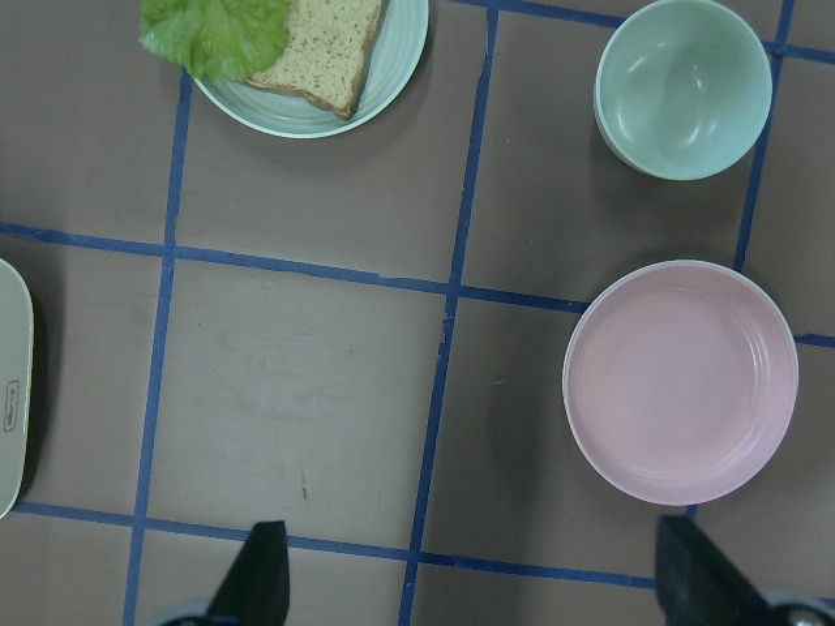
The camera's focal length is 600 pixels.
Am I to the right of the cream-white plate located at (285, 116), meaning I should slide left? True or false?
true
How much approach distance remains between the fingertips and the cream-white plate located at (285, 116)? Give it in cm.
35.8
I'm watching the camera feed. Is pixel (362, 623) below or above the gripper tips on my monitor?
below
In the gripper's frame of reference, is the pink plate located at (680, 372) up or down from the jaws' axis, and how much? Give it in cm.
down by 3.4
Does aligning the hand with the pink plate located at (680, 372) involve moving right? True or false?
true
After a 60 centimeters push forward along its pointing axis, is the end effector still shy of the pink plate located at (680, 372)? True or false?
false
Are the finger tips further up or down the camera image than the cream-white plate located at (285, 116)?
down
